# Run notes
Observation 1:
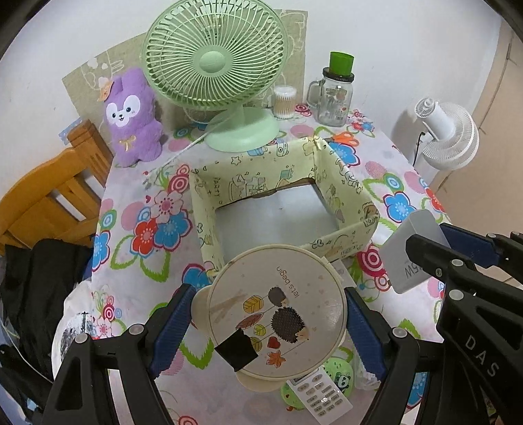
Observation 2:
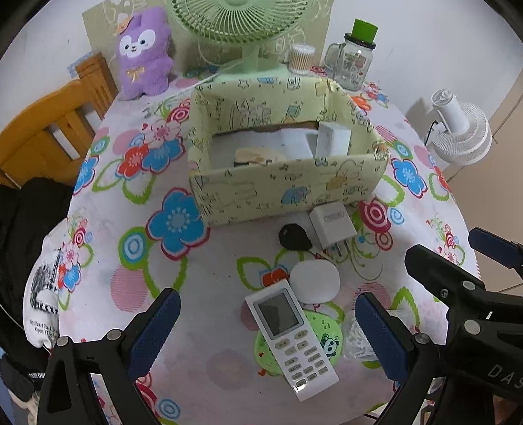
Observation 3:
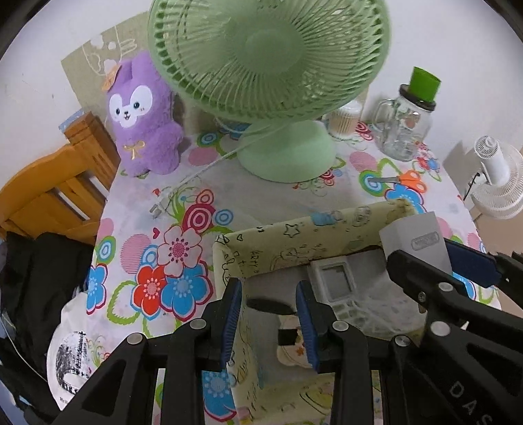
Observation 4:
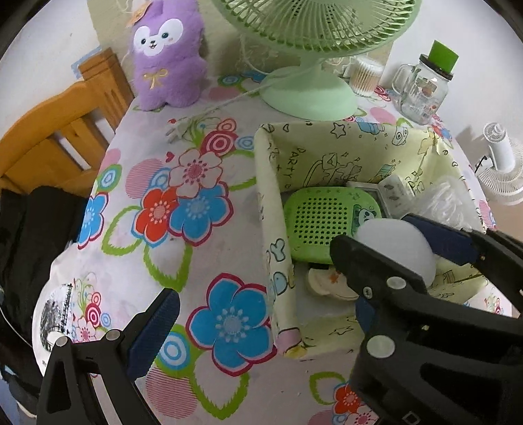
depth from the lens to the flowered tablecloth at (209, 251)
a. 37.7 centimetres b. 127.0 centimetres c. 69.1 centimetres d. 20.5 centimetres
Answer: d
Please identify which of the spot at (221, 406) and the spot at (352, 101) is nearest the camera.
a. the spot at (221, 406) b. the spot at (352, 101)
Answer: a
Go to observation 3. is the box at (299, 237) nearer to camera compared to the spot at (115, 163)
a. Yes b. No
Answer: a
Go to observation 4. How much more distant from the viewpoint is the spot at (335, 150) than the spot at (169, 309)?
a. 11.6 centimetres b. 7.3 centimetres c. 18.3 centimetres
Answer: b
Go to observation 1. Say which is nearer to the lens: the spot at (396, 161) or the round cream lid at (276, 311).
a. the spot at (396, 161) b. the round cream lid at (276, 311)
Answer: b
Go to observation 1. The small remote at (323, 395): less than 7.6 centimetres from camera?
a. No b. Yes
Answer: a
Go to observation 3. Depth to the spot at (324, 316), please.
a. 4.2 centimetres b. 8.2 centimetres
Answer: b
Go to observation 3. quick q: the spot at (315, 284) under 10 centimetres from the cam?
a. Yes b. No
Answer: b
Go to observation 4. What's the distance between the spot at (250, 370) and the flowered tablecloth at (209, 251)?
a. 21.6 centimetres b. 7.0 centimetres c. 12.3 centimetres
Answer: c
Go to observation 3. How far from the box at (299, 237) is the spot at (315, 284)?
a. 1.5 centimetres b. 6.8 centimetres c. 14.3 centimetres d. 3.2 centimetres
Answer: b
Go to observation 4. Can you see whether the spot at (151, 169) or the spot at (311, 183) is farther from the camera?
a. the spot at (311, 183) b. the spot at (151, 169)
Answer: b
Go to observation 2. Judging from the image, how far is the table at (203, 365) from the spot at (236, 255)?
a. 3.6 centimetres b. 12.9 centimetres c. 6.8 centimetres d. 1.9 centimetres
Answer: b
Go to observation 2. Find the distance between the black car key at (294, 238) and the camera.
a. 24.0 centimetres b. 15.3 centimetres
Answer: a
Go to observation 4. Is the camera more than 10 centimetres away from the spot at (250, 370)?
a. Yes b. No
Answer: a
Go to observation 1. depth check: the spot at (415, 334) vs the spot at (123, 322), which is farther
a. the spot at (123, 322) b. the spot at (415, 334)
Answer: a
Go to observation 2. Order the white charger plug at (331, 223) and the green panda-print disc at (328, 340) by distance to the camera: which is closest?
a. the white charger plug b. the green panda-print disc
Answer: b
